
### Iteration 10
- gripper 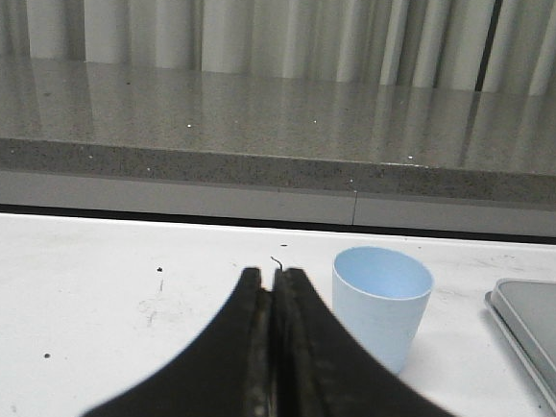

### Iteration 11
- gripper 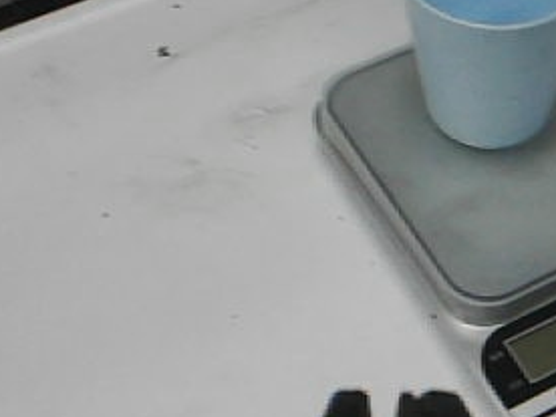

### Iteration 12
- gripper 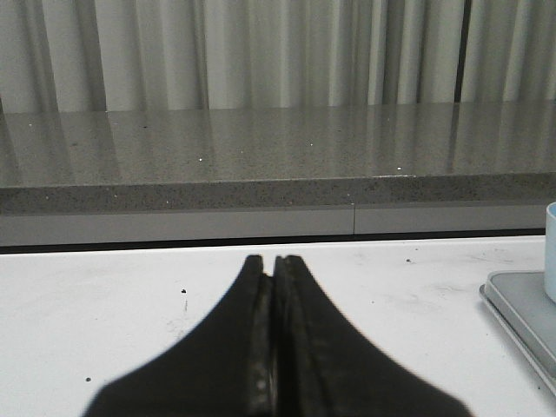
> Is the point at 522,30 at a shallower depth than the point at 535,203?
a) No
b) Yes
a)
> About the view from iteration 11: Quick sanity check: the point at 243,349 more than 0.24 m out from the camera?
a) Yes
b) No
a)
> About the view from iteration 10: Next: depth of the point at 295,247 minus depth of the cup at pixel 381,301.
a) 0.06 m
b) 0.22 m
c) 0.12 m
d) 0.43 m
b)
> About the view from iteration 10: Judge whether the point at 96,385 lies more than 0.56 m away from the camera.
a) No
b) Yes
a)
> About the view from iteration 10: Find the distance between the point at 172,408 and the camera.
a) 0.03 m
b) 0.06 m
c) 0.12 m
b)
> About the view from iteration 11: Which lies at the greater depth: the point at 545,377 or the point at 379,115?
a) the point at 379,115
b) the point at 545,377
a)
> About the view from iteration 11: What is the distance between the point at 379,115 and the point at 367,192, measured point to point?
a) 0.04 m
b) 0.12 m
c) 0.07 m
a)
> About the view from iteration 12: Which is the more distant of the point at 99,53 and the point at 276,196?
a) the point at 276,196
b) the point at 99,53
b)
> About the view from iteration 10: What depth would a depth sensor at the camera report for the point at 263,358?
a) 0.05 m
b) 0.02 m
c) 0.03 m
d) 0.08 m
d)
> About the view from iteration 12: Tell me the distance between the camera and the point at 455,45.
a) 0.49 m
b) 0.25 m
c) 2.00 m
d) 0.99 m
d)
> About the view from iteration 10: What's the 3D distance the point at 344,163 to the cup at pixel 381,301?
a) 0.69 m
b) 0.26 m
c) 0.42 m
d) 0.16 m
b)
